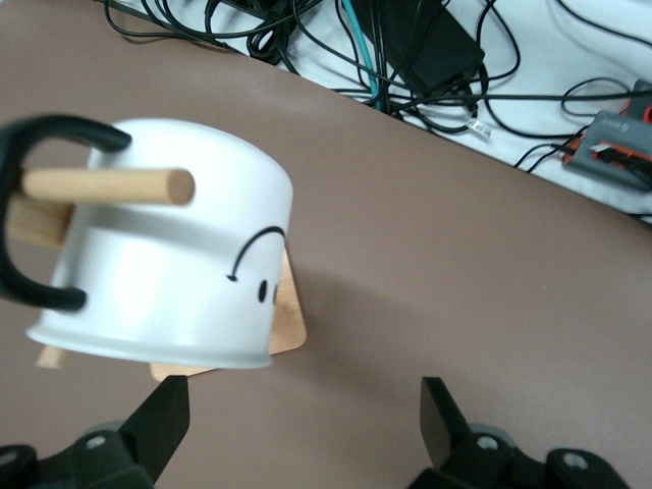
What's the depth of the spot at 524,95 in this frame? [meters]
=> 0.457
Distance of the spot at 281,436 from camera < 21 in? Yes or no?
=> yes
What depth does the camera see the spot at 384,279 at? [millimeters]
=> 422
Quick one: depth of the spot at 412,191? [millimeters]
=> 443
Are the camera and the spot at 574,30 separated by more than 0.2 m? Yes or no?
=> yes
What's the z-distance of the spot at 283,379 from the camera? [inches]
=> 15.8
